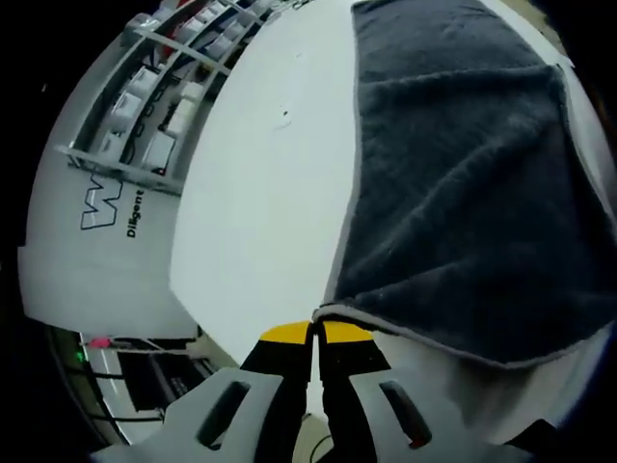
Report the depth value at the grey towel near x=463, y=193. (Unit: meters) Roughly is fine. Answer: About 0.14 m
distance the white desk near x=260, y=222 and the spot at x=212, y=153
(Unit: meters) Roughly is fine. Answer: About 0.40 m
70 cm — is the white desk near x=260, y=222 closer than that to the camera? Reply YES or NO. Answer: YES
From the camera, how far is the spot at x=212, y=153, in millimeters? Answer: About 556 mm
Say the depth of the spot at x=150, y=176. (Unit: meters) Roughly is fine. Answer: About 1.32 m
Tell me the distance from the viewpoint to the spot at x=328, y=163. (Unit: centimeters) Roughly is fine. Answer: About 26 cm
